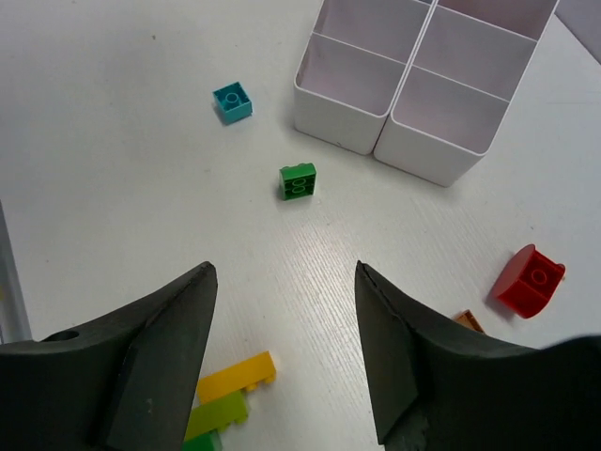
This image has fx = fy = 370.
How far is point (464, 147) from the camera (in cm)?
36.0
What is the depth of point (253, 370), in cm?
29.7
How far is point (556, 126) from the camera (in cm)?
42.2
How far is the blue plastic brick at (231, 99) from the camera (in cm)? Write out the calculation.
True size ≈ 3.8 cm
Edge pixels: (226, 87), (240, 119)
Size in pixels = sqrt((240 - 226)^2 + (119 - 87)^2) = 35 px
Distance = focal length * true size / size in pixels = 370 * 3.8 / 35 = 40.2 cm
